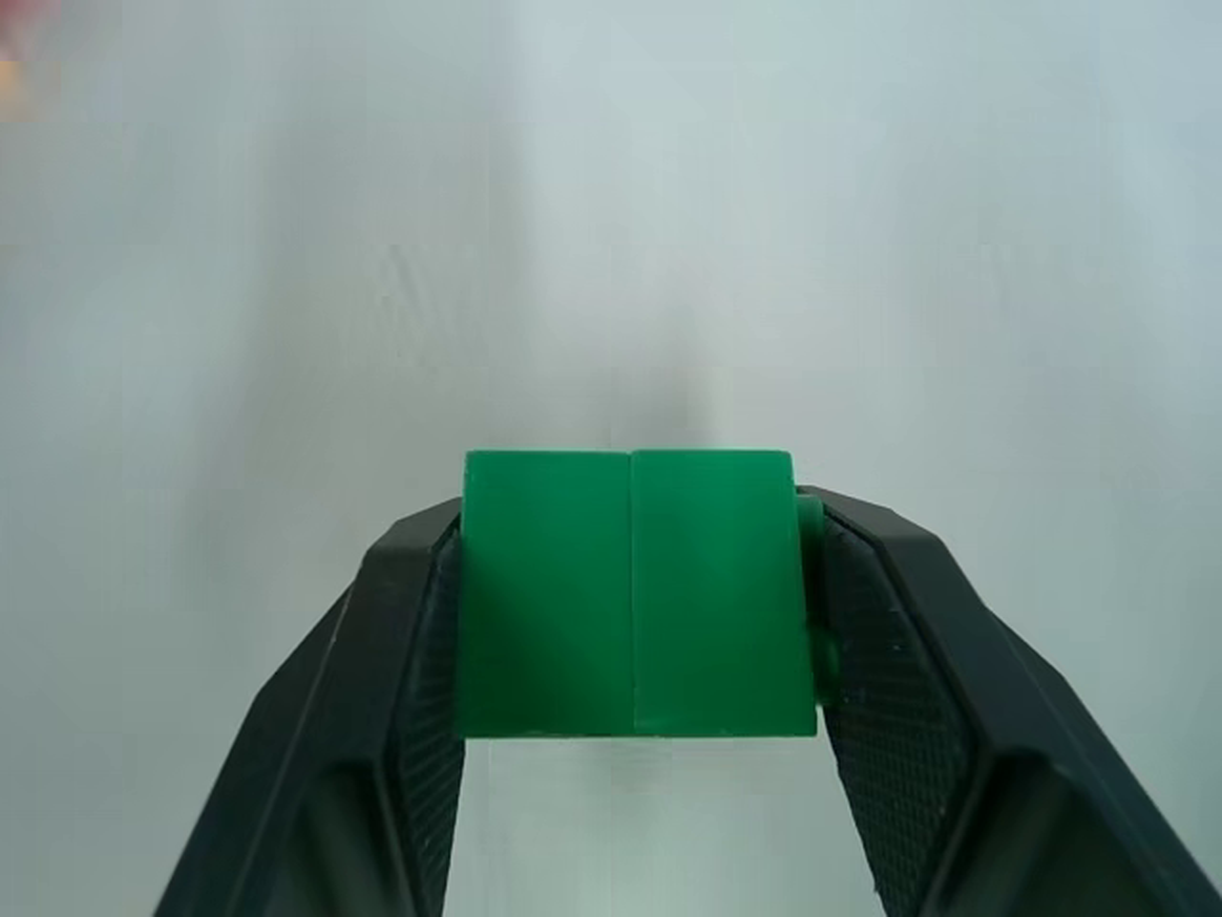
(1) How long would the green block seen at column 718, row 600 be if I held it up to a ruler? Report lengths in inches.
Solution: about 1.2 inches
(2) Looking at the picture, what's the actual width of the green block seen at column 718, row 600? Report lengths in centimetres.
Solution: about 1.8 centimetres
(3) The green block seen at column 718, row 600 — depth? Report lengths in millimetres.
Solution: about 81 millimetres
